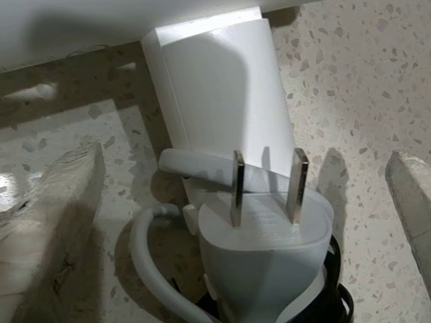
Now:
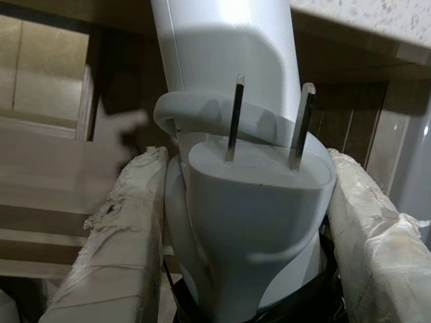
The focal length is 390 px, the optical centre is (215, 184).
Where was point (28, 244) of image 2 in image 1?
out of view
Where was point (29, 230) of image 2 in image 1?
out of view
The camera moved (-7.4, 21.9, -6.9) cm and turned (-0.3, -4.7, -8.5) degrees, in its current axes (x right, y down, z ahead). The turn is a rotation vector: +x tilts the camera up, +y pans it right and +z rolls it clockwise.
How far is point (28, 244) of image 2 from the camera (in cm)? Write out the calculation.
In image 1: out of view, so can't triangulate
Depth ≈ 61.6 cm
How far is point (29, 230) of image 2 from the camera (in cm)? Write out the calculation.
In image 1: out of view, so can't triangulate
Depth ≈ 63.9 cm
